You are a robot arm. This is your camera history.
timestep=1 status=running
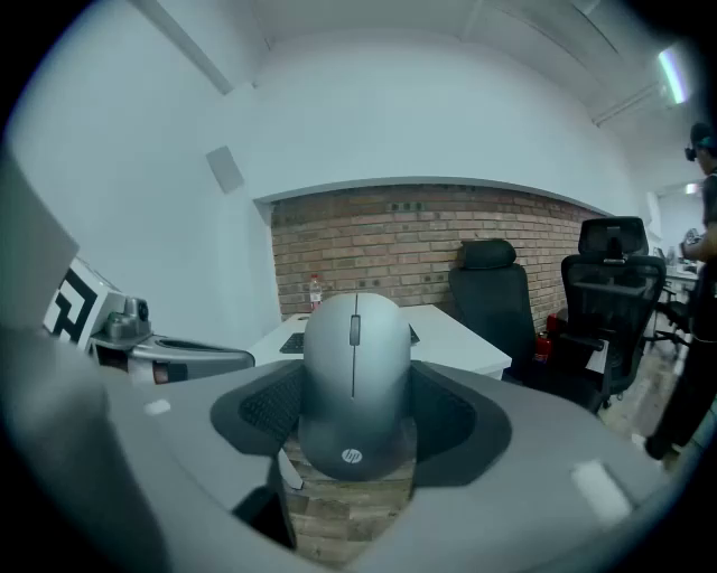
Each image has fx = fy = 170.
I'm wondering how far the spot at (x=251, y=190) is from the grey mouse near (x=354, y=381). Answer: approx. 104.1 centimetres
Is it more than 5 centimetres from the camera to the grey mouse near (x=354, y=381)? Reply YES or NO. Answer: YES
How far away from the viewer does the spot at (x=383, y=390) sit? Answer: approx. 7.9 centimetres
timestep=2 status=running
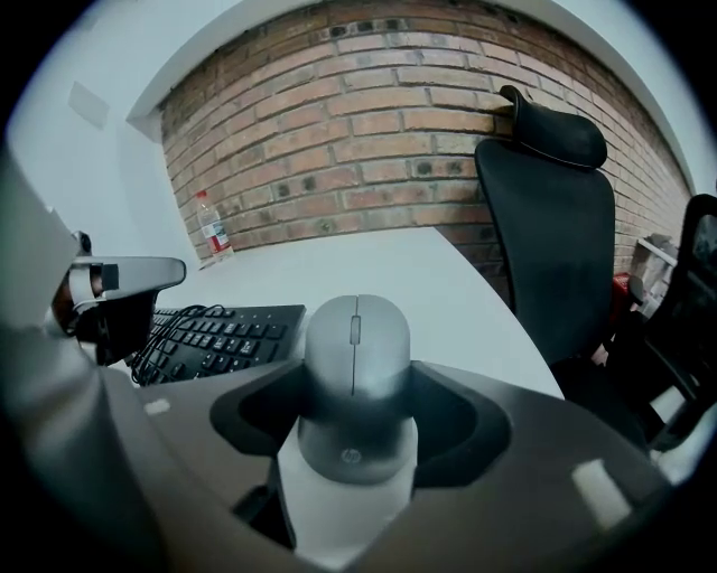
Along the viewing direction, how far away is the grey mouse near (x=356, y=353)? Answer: approx. 8.0 centimetres
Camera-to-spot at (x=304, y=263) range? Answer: approx. 33.0 centimetres
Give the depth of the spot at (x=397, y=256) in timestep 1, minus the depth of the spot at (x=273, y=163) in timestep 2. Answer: 53.8 centimetres
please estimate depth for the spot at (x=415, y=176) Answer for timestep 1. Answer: approx. 71.9 centimetres
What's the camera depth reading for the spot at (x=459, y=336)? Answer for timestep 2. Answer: approx. 13.9 centimetres
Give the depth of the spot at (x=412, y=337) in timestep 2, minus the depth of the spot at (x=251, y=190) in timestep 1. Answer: -60.8 centimetres
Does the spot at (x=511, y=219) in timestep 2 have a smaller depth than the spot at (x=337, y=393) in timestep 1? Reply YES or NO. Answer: NO
